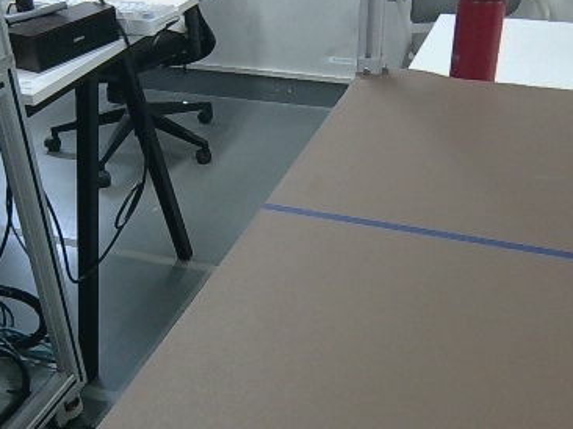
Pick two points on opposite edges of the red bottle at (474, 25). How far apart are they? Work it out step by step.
Real size ≈ 6.0 cm
Edge pixels: (456, 23), (501, 29)
Apparent size = √((501 − 456)² + (29 − 23)²) = 45 px
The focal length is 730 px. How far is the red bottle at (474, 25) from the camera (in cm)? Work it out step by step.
Distance from the camera = focal length × real size ÷ apparent size = 730 × 6.0 ÷ 45 = 97.3 cm
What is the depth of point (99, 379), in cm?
171.7
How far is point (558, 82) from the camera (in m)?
1.224
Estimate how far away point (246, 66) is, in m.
3.031
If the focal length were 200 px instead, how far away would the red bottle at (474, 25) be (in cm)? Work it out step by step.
Distance from the camera = focal length × real size ÷ apparent size = 200 × 6.0 ÷ 45 = 26.7 cm
